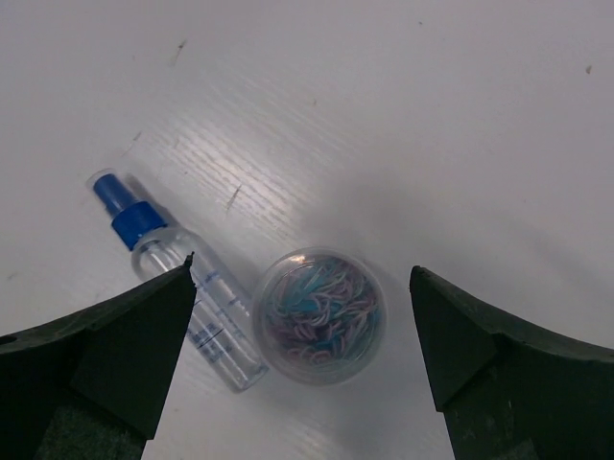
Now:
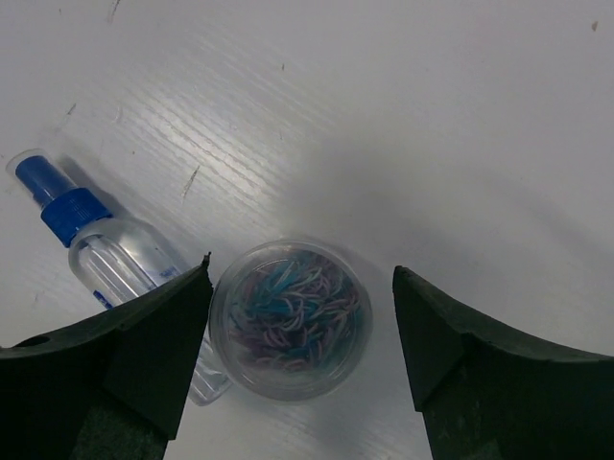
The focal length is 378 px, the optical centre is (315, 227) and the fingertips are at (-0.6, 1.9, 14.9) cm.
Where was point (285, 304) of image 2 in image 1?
[314, 303]
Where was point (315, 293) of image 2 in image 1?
[339, 295]
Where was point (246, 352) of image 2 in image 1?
[279, 344]
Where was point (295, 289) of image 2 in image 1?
[323, 291]
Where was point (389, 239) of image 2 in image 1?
[405, 253]
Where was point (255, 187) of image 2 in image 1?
[288, 204]
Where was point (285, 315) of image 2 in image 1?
[313, 313]
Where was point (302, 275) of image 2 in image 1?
[328, 279]
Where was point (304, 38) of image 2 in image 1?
[333, 79]
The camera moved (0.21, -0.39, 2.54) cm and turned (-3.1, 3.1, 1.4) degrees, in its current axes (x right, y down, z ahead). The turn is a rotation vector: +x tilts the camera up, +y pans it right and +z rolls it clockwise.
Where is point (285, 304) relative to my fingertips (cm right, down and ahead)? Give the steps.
In image 1: (314, 303)
Lens distortion: small
Corrected for the turn = (314, 303) rotated by (3.1, -3.1, -1.4) degrees = (295, 282)
Parallax in y = 282 - 304 = -22 px
Pixels from centre = 282 - 227 = 55 px
Depth = (focal length * move down - pixels from centre * move ahead) / parallax = (378 * (-0.39) - 55 * 2.54) / (-22) = (-147.42 - 139.7) / (-22) = -287.12 / (-22) = 13.1 cm
Right of the camera = (x - centre x) * depth / focal length = (285 - 315) * 13.1 / 378 = -1.0 cm
Down from the camera = (y - centre y) * depth / focal length = (304 - 227) * 13.1 / 378 = 2.7 cm
Offset = (right, down, depth) - fingertips = (-1.0, 2.7, 13.1) - (-0.6, 1.9, 14.9) = (-0.4, 0.8, -1.8) cm
If I closed now, would that point be between the fingertips? yes
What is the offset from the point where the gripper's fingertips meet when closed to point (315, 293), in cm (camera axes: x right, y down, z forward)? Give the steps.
In image 1: (339, 295)
Lens distortion: small
Corrected for the turn = (339, 295) rotated by (3.1, -3.1, -1.4) degrees = (320, 274)
Parallax in y = 274 - 293 = -19 px
Pixels from centre = 274 - 227 = 47 px
Depth = (focal length * move down - pixels from centre * move ahead) / parallax = (378 * (-0.39) - 47 * 2.54) / (-19) = (-147.42 - 119.38) / (-19) = -266.8 / (-19) = 14.0 cm
Right of the camera = (x - centre x) * depth / focal length = (315 - 315) * 14.0 / 378 = 0.0 cm
Down from the camera = (y - centre y) * depth / focal length = (293 - 227) * 14.0 / 378 = 2.4 cm
Offset = (right, down, depth) - fingertips = (0.0, 2.4, 14.0) - (-0.6, 1.9, 14.9) = (0.6, 0.5, -0.9) cm
If I closed now, would that point be between the fingertips? yes
